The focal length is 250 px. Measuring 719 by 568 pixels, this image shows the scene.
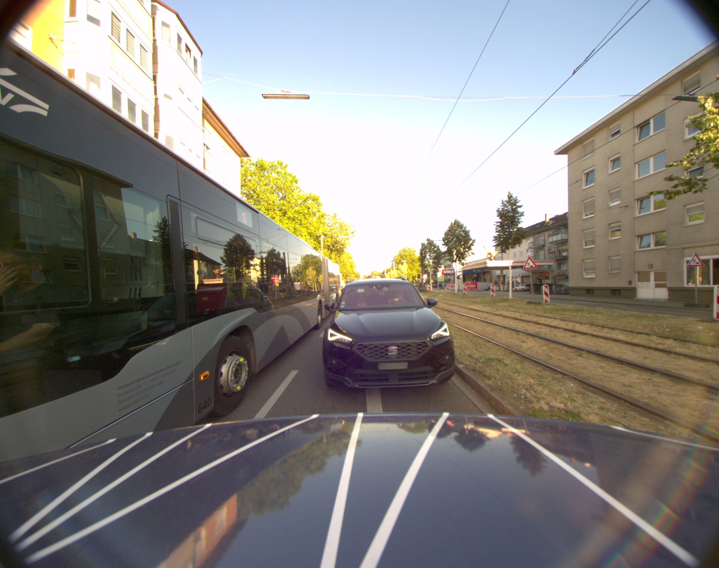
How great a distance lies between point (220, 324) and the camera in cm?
300

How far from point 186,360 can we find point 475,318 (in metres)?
11.3

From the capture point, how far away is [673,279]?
1656 cm

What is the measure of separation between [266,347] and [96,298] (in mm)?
2451

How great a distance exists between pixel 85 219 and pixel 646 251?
91.3 feet

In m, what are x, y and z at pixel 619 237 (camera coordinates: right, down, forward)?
(20.59, -3.92, 20.15)

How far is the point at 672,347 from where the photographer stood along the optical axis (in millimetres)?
6026

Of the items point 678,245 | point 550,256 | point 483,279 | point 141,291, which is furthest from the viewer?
point 483,279

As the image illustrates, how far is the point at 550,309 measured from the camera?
1312 cm

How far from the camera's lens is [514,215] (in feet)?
55.8

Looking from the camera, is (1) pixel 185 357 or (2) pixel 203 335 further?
(2) pixel 203 335

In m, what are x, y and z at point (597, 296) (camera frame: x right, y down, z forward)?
(20.58, 0.85, 21.98)

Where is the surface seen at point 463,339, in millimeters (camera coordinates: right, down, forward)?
(2821, 1437, 6957)

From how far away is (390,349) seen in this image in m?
2.98

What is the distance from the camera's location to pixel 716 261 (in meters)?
16.5

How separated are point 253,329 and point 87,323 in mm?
2007

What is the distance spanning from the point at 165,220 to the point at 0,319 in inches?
43.7

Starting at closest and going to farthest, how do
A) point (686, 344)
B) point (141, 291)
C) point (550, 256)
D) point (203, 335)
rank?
1. point (141, 291)
2. point (203, 335)
3. point (686, 344)
4. point (550, 256)

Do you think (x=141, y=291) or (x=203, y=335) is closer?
(x=141, y=291)

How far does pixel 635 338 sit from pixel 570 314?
198 inches

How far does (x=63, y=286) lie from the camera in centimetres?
159

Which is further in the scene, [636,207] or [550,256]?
[550,256]

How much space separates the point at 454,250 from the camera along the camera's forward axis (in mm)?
26473
